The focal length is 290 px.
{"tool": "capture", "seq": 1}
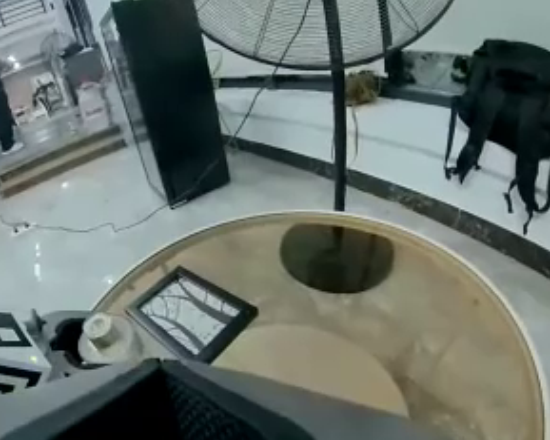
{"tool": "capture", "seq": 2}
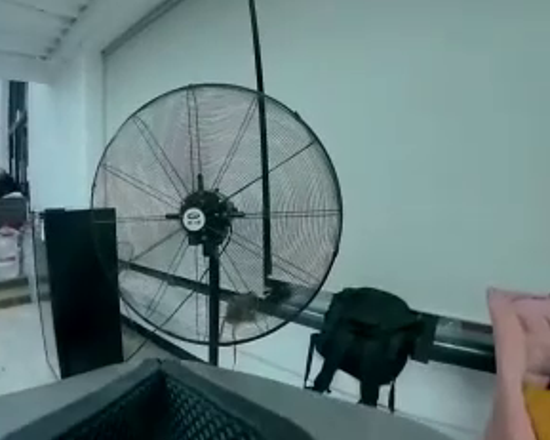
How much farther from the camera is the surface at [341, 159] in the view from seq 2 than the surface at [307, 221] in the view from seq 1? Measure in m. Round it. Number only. 0.9
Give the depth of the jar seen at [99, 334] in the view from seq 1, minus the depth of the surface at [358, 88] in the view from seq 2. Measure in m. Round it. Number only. -1.1
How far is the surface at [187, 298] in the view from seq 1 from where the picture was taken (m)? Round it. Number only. 0.4
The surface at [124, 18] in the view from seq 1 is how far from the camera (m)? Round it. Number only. 1.0
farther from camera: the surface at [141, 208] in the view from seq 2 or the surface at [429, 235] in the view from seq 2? surface at [429, 235] in the view from seq 2
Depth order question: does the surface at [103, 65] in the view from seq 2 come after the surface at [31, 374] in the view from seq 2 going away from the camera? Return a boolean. True
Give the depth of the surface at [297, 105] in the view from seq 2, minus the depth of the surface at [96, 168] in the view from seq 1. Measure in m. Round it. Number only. -0.7
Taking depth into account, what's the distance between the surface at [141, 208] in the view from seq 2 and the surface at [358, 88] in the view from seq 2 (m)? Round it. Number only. 1.1
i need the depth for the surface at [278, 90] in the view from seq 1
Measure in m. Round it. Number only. 2.0
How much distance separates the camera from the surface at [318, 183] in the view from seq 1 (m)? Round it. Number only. 1.7
